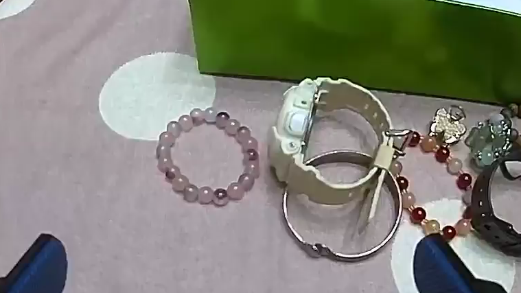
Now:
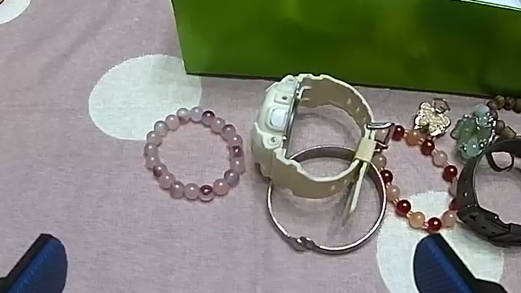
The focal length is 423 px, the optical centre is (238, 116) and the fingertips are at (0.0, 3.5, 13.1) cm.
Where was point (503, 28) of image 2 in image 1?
[519, 36]
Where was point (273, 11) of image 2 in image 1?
[290, 12]
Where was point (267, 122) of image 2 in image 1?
[286, 127]
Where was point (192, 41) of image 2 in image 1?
[207, 40]
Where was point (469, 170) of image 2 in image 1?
[484, 179]
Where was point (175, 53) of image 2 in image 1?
[189, 52]
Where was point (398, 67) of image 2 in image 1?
[414, 72]
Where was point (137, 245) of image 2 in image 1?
[149, 250]
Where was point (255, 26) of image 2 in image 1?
[271, 26]
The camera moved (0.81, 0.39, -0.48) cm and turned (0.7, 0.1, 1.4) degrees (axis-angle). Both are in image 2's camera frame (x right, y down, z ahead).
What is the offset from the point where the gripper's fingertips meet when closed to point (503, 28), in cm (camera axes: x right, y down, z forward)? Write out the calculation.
Same point in image 1: (519, 36)
Lens distortion: too large to triangulate
Depth by eye ~ 19.7 cm
Right of the camera ~ 14.7 cm
Down from the camera ~ -4.8 cm
From the fingertips = (right, down, depth) - fingertips = (14.7, -4.8, 19.7) - (0.0, 3.5, 13.1) = (14.7, -8.3, 6.6) cm
Would the fingertips close on that exact spot? no
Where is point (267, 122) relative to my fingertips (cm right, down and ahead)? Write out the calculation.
Same point in image 1: (286, 127)
Lens distortion: small
With the camera's turn undone = (286, 127) rotated by (-0.7, -0.1, -1.4) degrees = (286, 131)
Shift in x = 286 - 267 = 19 px
Pixels from centre = 286 - 238 = 48 px
Depth = (focal length * move right - pixels from centre * move ahead) / shift = (423 * 0.81 - 48 * (-0.48)) / 19 = (342.63 - (-23.04)) / 19 = 365.67 / 19 = 19.2 cm
Right of the camera = (x - centre x) * depth / focal length = (267 - 238) * 19.2 / 423 = 1.3 cm
Down from the camera = (y - centre y) * depth / focal length = (122 - 116) * 19.2 / 423 = 0.3 cm
From the fingertips = (right, down, depth) - fingertips = (1.3, 0.3, 19.2) - (0.0, 3.5, 13.1) = (1.3, -3.2, 6.1) cm
Would the fingertips close on that exact spot? no
